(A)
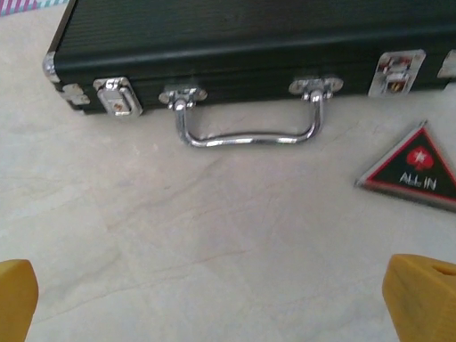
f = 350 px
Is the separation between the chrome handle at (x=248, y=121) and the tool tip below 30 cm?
yes
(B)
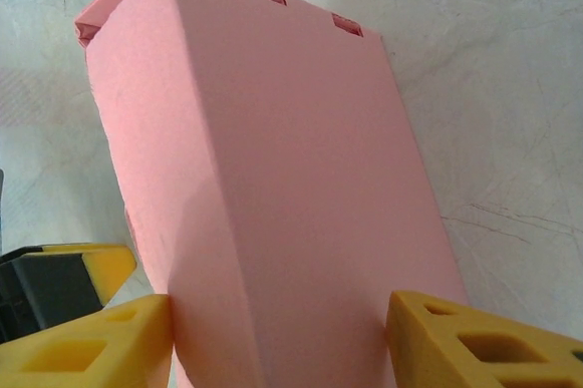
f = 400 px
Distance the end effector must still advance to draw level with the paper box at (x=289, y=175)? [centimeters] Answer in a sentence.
Projected onto the approach axis, the distance from the fingertips to the paper box at (x=289, y=175) comes to 1.1 cm.
